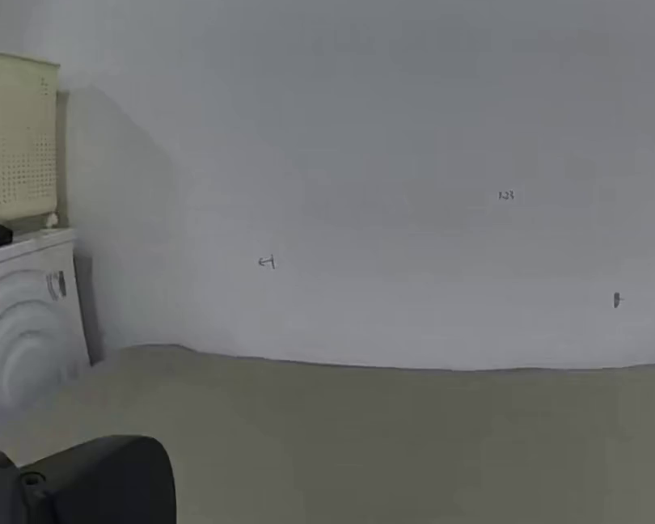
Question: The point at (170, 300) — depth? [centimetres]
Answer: Approximately 139.5 centimetres.

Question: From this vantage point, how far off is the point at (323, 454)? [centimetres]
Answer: Approximately 82.8 centimetres.

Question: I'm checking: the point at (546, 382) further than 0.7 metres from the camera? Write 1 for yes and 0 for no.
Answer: 1

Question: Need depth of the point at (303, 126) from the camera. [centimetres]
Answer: Approximately 120.1 centimetres.

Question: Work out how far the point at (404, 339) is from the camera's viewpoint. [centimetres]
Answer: Approximately 126.1 centimetres.

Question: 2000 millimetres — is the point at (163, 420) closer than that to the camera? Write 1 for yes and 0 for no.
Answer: 1

